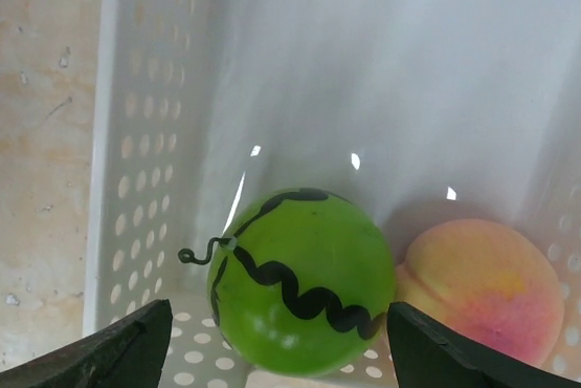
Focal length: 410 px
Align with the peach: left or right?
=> Horizontally, the peach is offset from the gripper to the right.
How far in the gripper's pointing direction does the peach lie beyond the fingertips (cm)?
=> Moving straight along its axis, the tool tip reaches the level of the peach after 1.9 cm.
